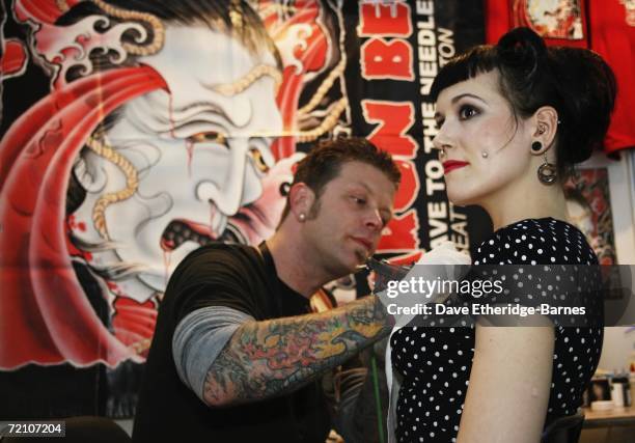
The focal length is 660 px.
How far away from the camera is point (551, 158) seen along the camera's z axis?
3.74ft

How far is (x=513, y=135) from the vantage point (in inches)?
43.9

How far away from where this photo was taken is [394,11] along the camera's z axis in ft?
9.04

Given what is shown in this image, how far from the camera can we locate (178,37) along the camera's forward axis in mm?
2613

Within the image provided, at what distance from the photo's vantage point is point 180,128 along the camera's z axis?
256 centimetres

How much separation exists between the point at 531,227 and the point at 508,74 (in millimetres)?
291

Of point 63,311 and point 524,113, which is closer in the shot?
point 524,113

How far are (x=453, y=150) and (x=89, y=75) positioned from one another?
1.86 m

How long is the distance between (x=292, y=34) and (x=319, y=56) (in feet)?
0.46

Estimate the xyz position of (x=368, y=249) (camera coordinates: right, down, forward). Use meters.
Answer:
(0.17, 0.09, 2.13)

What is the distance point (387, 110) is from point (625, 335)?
1325 millimetres

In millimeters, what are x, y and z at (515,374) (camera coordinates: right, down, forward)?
(260, 200, 863)

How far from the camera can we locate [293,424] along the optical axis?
167 cm

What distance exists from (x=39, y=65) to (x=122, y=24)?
1.17ft

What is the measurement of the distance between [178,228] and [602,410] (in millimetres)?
1705

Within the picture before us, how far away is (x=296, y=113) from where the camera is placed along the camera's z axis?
2629mm

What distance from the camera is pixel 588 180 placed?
277 centimetres

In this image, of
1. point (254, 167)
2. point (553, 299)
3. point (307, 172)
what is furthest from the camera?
point (254, 167)

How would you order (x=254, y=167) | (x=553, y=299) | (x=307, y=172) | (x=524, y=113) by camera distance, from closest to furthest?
(x=553, y=299) < (x=524, y=113) < (x=307, y=172) < (x=254, y=167)

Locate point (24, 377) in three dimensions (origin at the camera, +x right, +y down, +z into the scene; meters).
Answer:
(-1.05, 0.56, 2.36)

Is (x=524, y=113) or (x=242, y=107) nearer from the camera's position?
(x=524, y=113)

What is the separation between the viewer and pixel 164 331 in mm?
1631

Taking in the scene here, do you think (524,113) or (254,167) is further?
(254,167)
